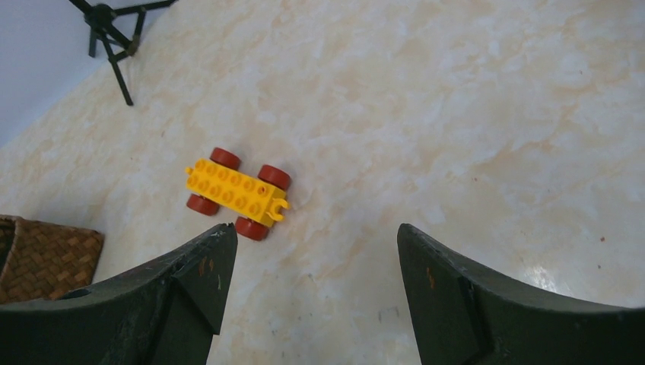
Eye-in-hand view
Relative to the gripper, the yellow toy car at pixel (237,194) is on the left.
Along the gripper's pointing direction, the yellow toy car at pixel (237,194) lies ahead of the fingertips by 9.3 cm.
